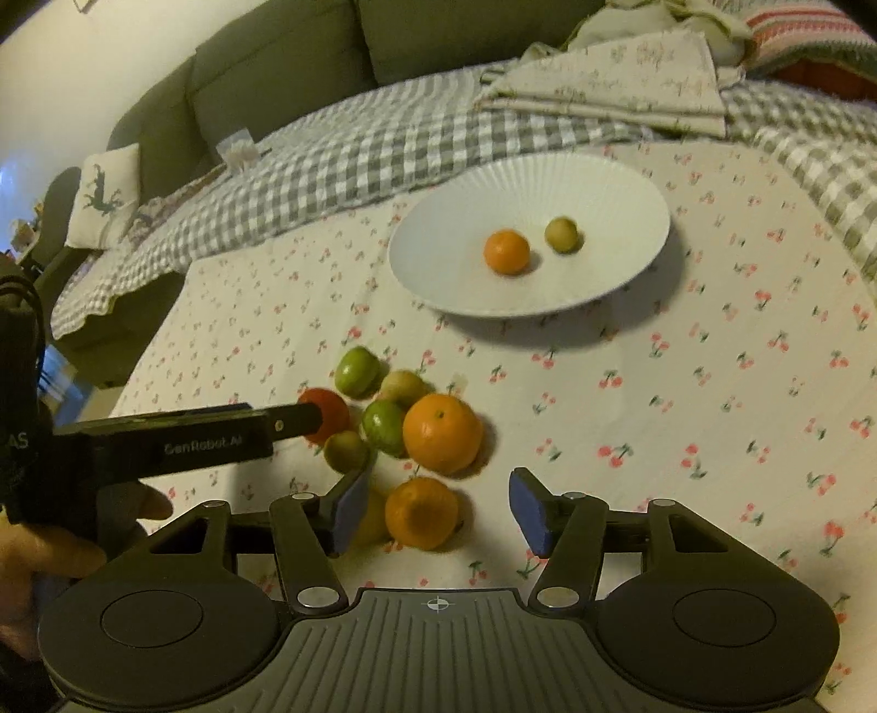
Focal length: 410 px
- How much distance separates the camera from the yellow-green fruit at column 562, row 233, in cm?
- Approximately 28.0 cm.
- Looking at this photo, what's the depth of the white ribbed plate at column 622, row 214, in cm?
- About 26.9 cm from the camera.
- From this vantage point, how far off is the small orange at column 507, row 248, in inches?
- About 11.1 in from the camera.
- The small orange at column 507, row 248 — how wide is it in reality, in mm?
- I'd put it at 35 mm.
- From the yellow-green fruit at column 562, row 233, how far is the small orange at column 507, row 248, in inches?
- Straight line: 1.7 in.
